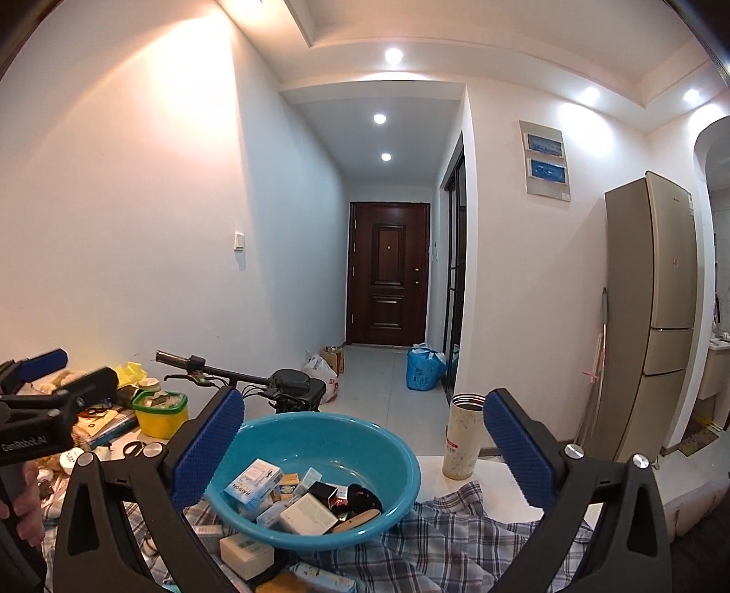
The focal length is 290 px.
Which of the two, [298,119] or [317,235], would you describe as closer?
[298,119]

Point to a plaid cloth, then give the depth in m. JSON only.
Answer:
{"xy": [456, 535], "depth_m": 0.300}

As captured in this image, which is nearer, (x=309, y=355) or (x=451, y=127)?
(x=451, y=127)

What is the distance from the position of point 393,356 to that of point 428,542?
3.58 metres

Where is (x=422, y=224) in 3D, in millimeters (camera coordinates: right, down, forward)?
(852, -1079, 4100)

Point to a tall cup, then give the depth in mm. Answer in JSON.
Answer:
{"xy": [463, 437], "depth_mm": 452}

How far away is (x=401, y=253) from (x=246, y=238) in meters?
2.99

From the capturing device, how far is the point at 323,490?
366mm

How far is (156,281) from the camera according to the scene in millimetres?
829

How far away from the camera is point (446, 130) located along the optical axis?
2.17 metres

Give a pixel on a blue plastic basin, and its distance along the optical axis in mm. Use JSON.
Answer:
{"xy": [326, 426], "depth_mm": 533}

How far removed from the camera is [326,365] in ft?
7.88

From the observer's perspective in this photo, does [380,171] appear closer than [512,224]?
No

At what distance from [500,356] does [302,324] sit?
64.35 inches

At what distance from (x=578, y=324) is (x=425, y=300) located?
282.7cm

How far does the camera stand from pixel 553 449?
0.06 meters

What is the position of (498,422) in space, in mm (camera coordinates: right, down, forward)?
(51, 47, 91)

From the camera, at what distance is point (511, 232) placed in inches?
56.12

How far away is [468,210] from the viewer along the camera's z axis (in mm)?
1679

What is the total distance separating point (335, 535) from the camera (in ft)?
0.78
